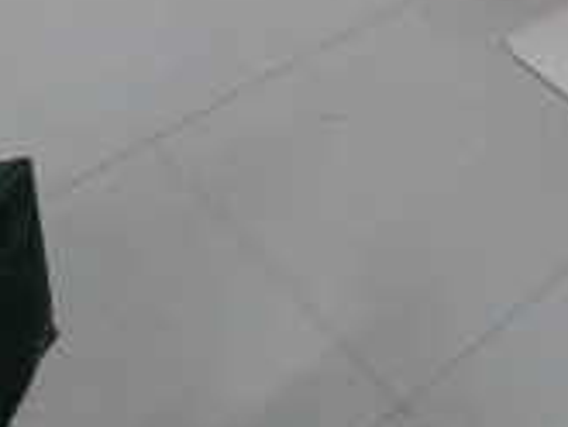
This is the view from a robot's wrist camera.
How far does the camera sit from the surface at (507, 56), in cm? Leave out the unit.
21.9
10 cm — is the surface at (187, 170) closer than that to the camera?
no
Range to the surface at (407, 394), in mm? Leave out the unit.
155
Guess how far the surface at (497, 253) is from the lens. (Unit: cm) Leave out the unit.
17.8
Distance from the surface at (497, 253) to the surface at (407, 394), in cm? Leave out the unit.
4.4
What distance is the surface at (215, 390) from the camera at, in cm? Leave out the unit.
15.3
